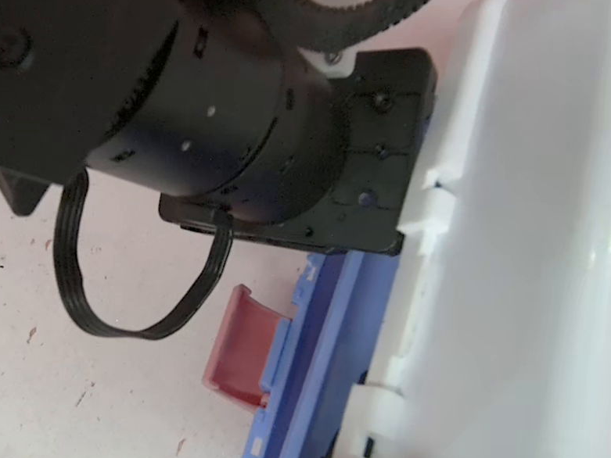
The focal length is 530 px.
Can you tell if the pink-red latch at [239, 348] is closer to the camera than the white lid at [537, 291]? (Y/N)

N

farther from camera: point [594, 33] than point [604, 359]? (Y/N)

Y

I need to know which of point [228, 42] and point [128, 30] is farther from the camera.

point [228, 42]

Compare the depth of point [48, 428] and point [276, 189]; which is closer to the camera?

point [276, 189]

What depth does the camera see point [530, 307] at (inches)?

5.0 inches

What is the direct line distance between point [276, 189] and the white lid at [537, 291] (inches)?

2.8 inches

